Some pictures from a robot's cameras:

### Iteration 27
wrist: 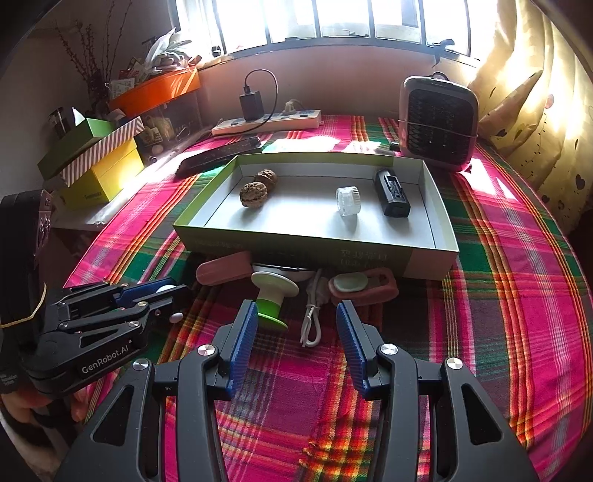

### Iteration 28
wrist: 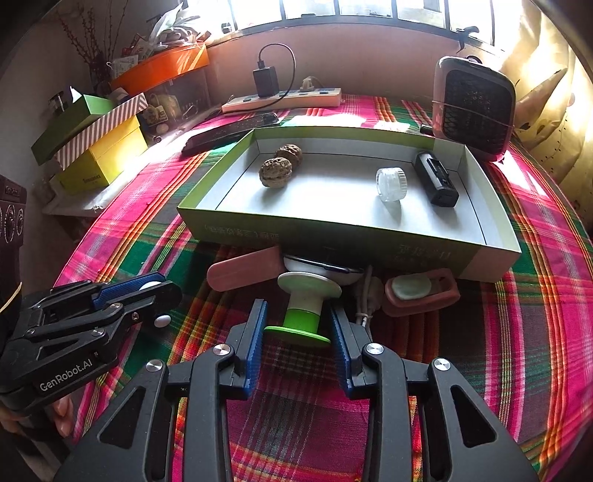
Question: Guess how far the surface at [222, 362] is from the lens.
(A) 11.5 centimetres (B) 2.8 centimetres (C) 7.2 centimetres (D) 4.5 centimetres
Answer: C

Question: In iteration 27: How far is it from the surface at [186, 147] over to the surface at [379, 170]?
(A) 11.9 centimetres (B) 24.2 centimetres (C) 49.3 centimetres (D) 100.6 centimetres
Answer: C

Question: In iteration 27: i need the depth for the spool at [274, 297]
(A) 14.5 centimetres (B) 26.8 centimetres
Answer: A

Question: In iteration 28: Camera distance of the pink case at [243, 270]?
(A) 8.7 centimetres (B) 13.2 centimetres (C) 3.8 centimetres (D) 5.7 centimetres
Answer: B

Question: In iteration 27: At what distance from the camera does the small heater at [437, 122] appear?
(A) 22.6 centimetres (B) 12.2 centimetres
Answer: A

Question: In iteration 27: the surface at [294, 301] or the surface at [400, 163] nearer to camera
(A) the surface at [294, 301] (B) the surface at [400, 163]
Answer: A

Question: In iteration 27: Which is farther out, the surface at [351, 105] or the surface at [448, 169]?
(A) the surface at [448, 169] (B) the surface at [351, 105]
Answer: B

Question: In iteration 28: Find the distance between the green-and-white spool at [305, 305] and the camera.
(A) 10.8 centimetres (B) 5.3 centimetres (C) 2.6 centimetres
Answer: A

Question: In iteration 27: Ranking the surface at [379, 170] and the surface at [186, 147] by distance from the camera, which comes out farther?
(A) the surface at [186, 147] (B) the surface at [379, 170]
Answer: A

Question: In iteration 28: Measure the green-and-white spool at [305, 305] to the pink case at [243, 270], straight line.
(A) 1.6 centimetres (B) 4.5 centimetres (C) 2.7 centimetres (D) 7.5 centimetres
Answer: B

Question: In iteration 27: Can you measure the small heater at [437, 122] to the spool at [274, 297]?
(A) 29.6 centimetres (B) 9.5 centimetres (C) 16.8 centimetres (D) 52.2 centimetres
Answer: A

